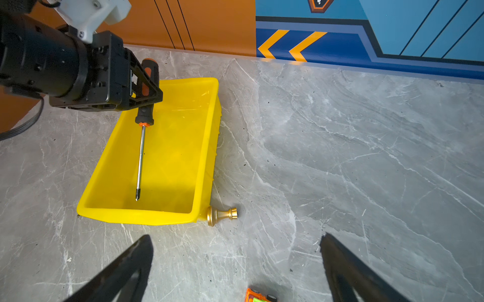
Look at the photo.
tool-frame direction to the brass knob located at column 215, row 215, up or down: down
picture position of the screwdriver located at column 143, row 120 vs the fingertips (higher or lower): higher
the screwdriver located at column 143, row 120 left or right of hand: left
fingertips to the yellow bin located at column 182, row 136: 12 in
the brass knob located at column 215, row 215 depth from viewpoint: 10 in
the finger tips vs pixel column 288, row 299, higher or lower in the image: higher
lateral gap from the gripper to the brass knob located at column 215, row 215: left: 1 in
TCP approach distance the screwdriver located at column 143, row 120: 7 in
